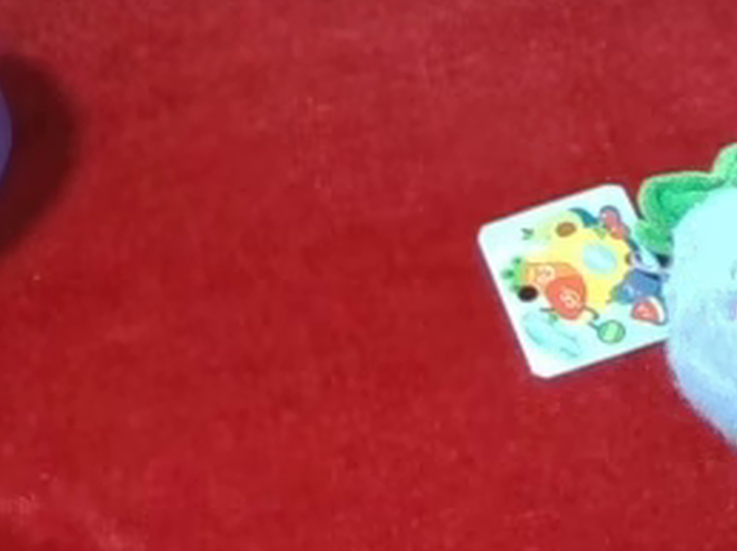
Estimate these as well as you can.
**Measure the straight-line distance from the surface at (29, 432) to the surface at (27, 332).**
4.3 cm.

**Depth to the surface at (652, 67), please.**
59.7 cm.

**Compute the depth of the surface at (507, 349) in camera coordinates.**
51.6 cm.

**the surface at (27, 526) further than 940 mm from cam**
Nope.

